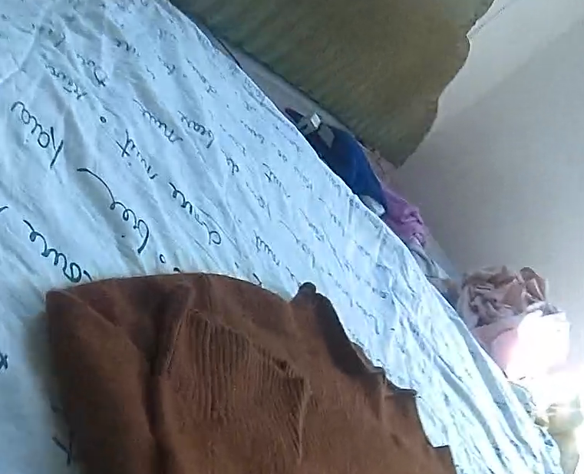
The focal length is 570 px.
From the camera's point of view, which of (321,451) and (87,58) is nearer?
(321,451)

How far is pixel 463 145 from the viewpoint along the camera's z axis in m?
2.481

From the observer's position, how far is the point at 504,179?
94.18 inches

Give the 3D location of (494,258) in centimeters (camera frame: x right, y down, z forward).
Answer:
(87.5, 6.3, 237.1)

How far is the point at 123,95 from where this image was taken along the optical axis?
369 mm

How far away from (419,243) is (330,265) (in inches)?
31.25

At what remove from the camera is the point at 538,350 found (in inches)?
47.97

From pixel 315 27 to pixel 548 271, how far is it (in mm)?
1503

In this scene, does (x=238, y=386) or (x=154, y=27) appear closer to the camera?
(x=238, y=386)

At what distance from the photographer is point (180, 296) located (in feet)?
0.865

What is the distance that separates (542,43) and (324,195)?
2.189 meters

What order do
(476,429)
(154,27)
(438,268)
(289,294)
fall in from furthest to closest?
(438,268)
(476,429)
(154,27)
(289,294)

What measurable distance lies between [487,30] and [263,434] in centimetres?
211.3

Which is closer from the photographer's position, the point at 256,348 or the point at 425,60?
the point at 256,348

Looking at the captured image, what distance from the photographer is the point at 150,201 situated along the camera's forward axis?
12.33 inches

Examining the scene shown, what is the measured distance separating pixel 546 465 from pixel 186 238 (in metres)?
0.786

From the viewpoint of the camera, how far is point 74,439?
0.553 ft

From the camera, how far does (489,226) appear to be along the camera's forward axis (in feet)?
7.860

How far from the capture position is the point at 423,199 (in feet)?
8.255

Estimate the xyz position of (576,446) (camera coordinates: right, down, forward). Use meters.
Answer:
(0.604, 0.397, 1.023)

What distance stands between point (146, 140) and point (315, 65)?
4.103 feet

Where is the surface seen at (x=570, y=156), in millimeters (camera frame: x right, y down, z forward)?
(1214, -394, 2283)

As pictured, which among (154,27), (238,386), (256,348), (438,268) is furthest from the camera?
(438,268)
